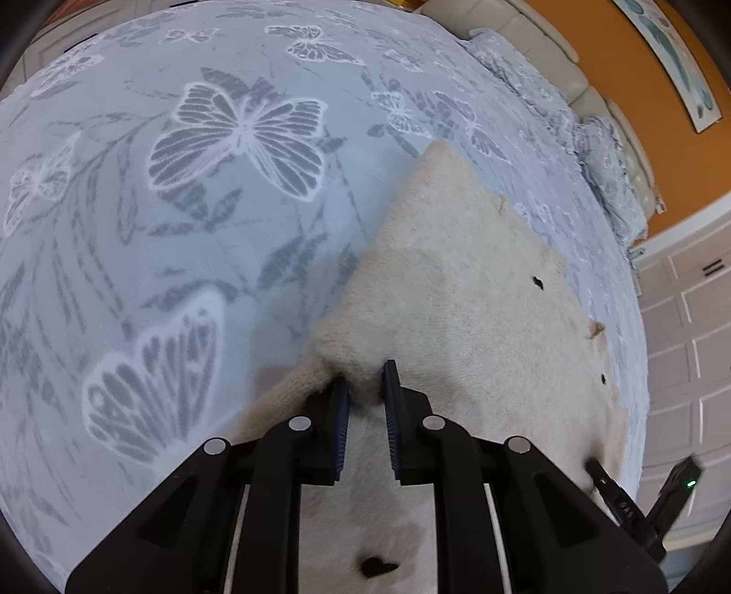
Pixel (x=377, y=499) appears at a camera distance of 4.3 in.
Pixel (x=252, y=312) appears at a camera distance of 4.6 in.
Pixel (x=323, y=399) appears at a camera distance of 3.7 in.
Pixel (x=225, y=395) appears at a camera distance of 3.9 in.
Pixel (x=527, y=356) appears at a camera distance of 7.9 in.
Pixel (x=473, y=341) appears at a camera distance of 6.7 in.
